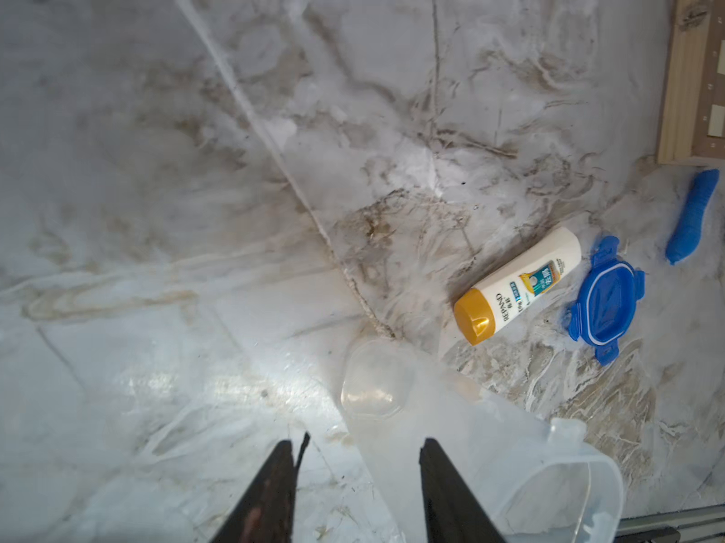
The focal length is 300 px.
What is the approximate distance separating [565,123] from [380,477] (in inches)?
12.57

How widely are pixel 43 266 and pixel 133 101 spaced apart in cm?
8.8

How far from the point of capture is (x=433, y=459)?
0.08m

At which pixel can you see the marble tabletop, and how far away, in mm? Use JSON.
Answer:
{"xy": [120, 235], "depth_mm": 160}

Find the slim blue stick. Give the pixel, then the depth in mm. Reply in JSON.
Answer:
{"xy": [691, 216], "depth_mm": 346}

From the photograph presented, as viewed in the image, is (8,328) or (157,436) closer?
(8,328)

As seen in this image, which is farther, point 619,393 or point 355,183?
point 619,393

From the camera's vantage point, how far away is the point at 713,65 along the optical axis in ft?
0.95

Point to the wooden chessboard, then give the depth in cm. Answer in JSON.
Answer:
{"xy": [712, 79], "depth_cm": 29.1}

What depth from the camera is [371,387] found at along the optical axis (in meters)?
0.23

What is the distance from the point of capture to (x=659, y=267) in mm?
352

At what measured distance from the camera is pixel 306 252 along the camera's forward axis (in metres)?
0.20

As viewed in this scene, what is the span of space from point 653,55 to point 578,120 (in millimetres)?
115

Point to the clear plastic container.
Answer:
(473, 424)

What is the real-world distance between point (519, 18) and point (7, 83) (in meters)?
0.31

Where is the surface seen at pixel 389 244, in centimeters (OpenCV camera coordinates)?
(1.9, -1.7, 21.9)

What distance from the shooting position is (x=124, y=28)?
0.15 metres

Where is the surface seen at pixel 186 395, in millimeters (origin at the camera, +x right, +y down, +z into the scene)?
(-105, 70, 180)

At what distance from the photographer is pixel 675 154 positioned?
1.007 feet

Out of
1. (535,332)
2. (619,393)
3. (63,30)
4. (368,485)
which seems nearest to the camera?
(63,30)

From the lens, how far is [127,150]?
157 mm
